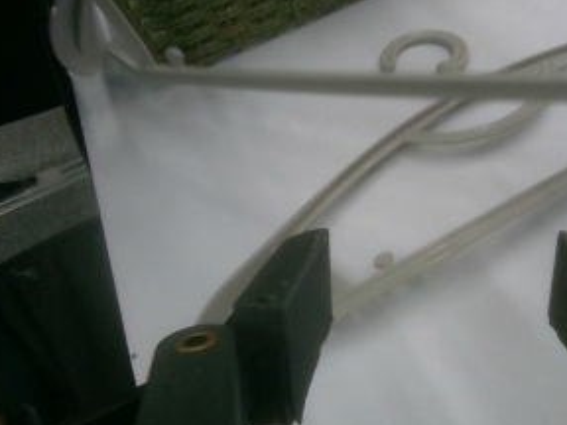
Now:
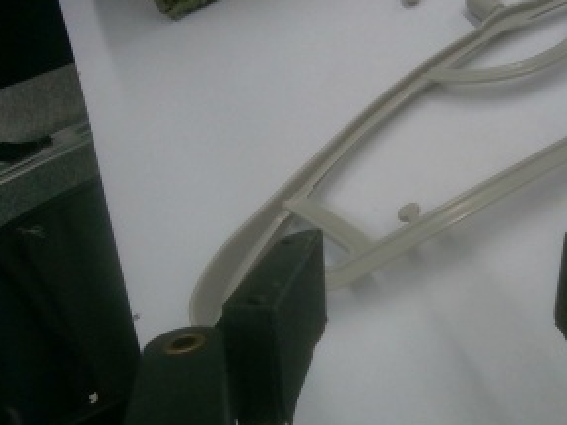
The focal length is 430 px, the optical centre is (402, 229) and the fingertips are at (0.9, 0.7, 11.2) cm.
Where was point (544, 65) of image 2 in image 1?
[504, 128]
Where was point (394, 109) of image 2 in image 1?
[375, 164]
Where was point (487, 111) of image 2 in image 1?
[453, 168]
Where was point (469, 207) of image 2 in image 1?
[450, 247]
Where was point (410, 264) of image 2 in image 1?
[385, 306]
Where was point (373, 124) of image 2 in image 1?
[353, 180]
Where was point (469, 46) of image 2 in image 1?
[438, 111]
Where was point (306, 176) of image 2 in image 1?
[298, 221]
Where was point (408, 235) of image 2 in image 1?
[386, 278]
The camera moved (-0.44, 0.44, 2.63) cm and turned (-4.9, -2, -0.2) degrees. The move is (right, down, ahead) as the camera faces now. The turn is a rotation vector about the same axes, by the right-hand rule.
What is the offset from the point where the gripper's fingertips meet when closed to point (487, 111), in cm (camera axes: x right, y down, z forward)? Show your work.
Same point in image 1: (453, 168)
Lens distortion: small
Without the rotation = (453, 168) rotated by (4.9, 2, 0.2) degrees = (470, 130)
Parallax in y = 130 - 111 = 19 px
Pixels from centre = 130 - 229 = -99 px
Depth = (focal length × move down - pixels from centre × move ahead) / parallax = (430 × 0.44 - (-99) × 2.63) / 19 = (189.2 - (-260.37)) / 19 = 449.57 / 19 = 23.7 cm
Right of the camera = (x - centre x) × depth / focal length = (487 - 402) × 23.7 / 430 = 4.7 cm
Down from the camera = (y - centre y) × depth / focal length = (111 - 229) × 23.7 / 430 = -6.5 cm
From the fingertips = (right, down, depth) - fingertips = (4.7, -6.5, 23.7) - (0.9, 0.7, 11.2) = (3.8, -7.2, 12.5) cm
Between the fingers? no
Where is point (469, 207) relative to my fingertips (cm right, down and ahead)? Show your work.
Same point in image 1: (450, 247)
Lens distortion: small
Without the rotation = (450, 247) rotated by (4.9, 2, 0.2) degrees = (465, 210)
Parallax in x = 465 - 469 = -4 px, too small to triangulate
Estimated depth ≈ 18.0 cm
Right of the camera = (x - centre x) × depth / focal length = (469 - 402) × 18.0 / 430 = 2.8 cm
Down from the camera = (y - centre y) × depth / focal length = (207 - 229) × 18.0 / 430 = -0.9 cm
From the fingertips = (right, down, depth) - fingertips = (2.8, -0.9, 18.0) - (0.9, 0.7, 11.2) = (1.9, -1.6, 6.8) cm
Between the fingers? no
